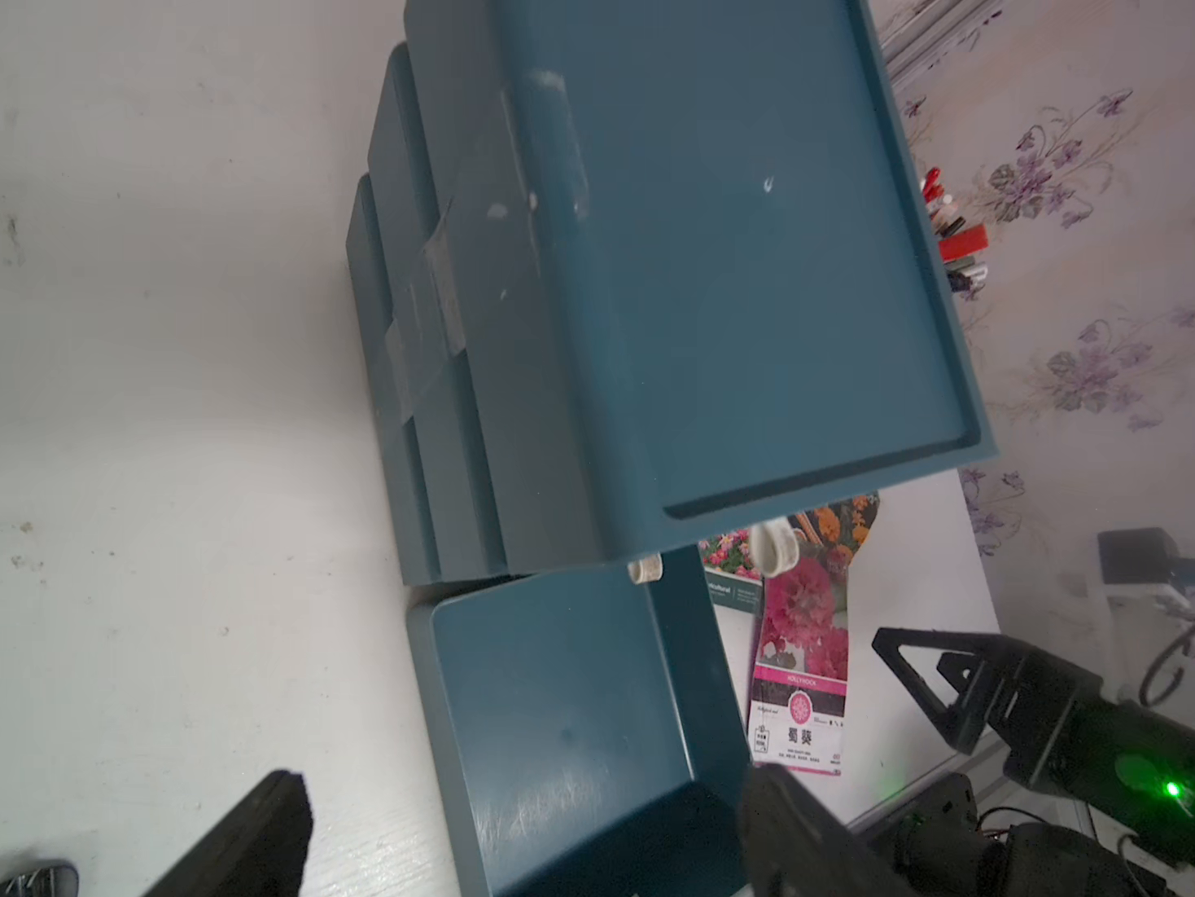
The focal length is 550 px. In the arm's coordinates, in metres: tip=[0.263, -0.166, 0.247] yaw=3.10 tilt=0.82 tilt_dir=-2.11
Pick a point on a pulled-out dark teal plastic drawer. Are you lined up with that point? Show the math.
Pulled-out dark teal plastic drawer: at (563, 721)
Spot straight below the gripper: (336, 673)
Gap right in the picture ≈ 0.146 m
Gap up in the picture ≈ -0.035 m
Picture right, in the arm's axes = (cos(yaw), sin(yaw)) = (cos(3.10), sin(3.10)) = (-0.999, 0.042)
Picture up, in the arm's axes = (-sin(yaw), cos(yaw)) = (-0.042, -0.999)
Move = gap right · picture right + gap up · picture up = 0.146 · (-0.999, 0.042) + (-0.035) · (-0.042, -0.999) = (-0.144, 0.041) m
New position = tip + move = (0.263, -0.166) + (-0.144, 0.041) = (0.119, -0.125) m
Length of the move = √((-0.144)² + 0.041²) = 0.150 m
Lined up (within 0.02 m)? 0.150 ≥ 0.02, so no
